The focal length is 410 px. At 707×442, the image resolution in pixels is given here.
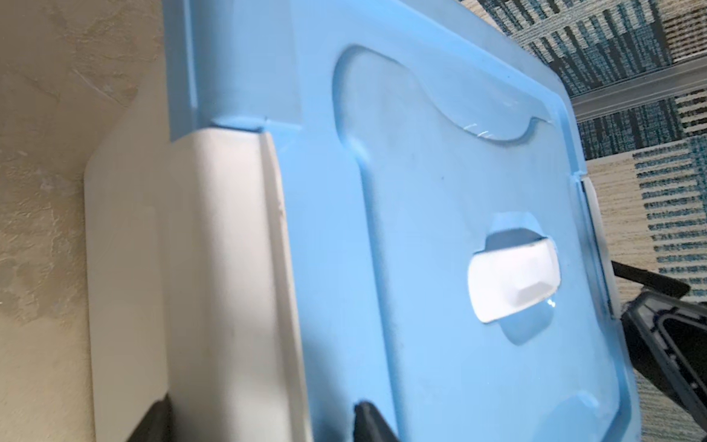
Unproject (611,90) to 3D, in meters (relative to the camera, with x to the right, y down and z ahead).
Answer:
(0.402, -0.201, 0.751)

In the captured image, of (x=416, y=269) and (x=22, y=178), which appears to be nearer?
(x=416, y=269)

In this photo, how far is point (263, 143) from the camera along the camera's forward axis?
90mm

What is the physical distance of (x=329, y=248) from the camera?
0.110 m

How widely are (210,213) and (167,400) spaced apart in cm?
4.0

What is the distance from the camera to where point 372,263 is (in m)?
0.125

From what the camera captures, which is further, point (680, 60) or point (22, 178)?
point (680, 60)

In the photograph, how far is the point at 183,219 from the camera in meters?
0.083

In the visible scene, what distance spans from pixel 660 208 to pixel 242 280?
0.786 m

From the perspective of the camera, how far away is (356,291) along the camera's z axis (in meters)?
0.117

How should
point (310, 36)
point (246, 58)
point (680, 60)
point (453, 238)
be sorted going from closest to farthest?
1. point (246, 58)
2. point (310, 36)
3. point (453, 238)
4. point (680, 60)

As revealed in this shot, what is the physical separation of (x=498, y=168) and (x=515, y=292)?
2.20 inches

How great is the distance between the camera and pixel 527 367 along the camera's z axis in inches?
8.09

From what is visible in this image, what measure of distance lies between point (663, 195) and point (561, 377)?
23.58 inches

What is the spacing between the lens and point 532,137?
0.273m

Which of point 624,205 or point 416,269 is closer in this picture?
point 416,269

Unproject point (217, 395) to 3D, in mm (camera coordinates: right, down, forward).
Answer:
(-27, 32, 77)

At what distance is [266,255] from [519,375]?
0.497 feet

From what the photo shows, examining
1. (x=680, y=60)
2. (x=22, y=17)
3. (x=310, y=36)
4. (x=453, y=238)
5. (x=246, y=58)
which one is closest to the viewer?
(x=246, y=58)

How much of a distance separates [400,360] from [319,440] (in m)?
0.038

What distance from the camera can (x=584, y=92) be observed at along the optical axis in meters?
0.768

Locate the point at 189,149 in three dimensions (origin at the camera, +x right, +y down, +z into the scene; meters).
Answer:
(-0.036, -0.015, 0.082)

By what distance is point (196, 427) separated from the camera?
0.258 ft
